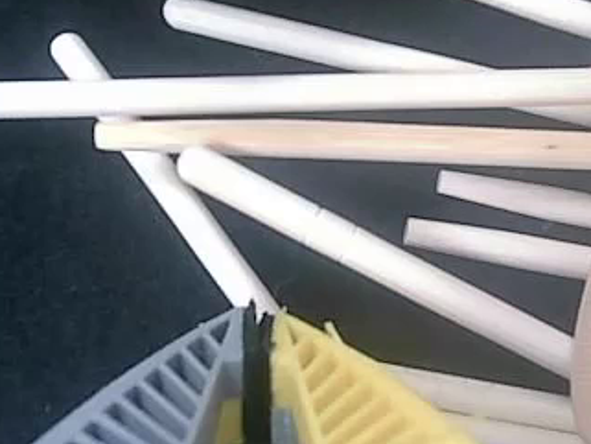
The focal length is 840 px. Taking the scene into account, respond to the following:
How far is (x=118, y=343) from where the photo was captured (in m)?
0.14

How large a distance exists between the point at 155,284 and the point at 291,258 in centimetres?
2.3

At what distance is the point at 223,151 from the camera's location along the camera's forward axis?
138 mm

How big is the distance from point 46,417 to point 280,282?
43 mm

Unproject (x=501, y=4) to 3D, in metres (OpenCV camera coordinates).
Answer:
(0.035, -0.037, 0.140)

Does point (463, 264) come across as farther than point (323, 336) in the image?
Yes

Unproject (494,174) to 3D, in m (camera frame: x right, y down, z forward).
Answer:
(0.033, -0.008, 0.138)

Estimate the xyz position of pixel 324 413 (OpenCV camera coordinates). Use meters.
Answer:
(0.004, 0.023, 0.103)

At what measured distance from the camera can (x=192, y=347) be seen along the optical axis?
119 mm

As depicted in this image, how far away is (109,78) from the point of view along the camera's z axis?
14.2 centimetres

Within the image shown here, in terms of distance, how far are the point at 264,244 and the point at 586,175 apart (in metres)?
0.06

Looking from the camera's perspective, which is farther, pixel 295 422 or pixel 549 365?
pixel 549 365

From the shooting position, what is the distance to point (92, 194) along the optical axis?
0.14m

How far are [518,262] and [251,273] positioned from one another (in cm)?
4.3

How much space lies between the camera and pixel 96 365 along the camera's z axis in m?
0.14

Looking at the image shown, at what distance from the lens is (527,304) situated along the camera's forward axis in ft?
0.45

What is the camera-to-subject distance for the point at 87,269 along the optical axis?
14.1cm

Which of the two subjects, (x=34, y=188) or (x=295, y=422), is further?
(x=34, y=188)

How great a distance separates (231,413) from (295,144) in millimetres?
43

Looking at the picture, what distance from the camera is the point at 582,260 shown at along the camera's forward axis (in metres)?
0.13
